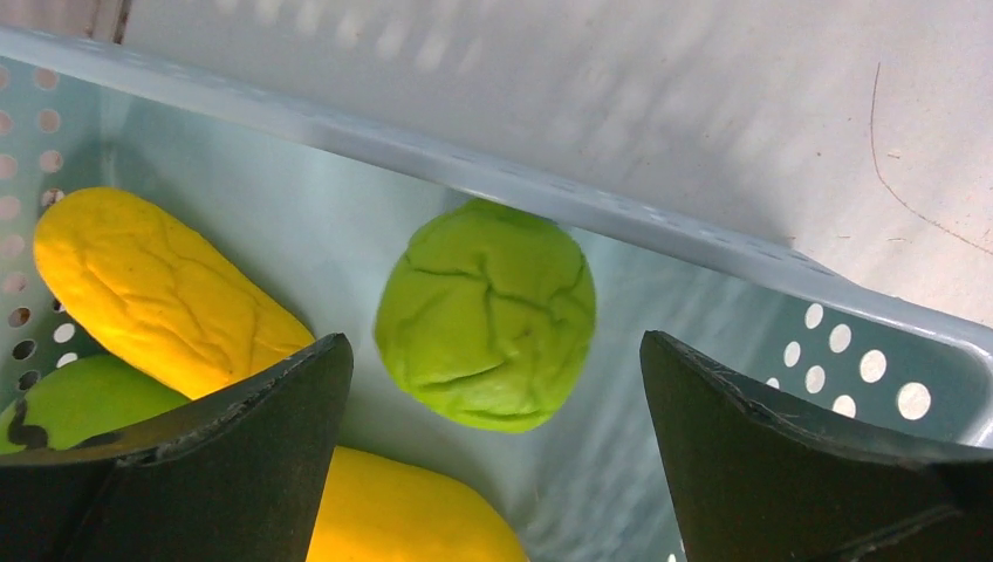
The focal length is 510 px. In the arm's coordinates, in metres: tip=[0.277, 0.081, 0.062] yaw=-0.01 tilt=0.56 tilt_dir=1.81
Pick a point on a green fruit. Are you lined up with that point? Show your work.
Green fruit: pixel (485, 314)
Going straight down, the gripper lands at: (494, 346)
Gap right in the picture ≈ -0.001 m
Gap up in the picture ≈ 0.013 m
Picture right, in the arm's axes = (cos(yaw), sin(yaw)) = (cos(-0.01), sin(-0.01)) = (1.000, -0.010)
Picture up, in the arm's axes = (-sin(yaw), cos(yaw)) = (0.010, 1.000)
Move = gap right * picture right + gap up * picture up = -0.001 * (1.000, -0.010) + 0.013 * (0.010, 1.000) = (-0.001, 0.013) m
Target = tip + move = (0.277, 0.081) + (-0.001, 0.013) = (0.276, 0.094) m
Distance to move = sqrt((-0.001)^2 + 0.013^2) = 0.013 m
Lined up (within 0.02 m)? 0.013 < 0.02, so yes
